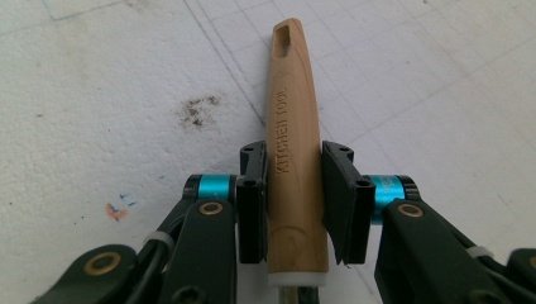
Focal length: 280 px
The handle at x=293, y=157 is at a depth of 9.3 centimetres.
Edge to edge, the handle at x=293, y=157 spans 1.9 centimetres.
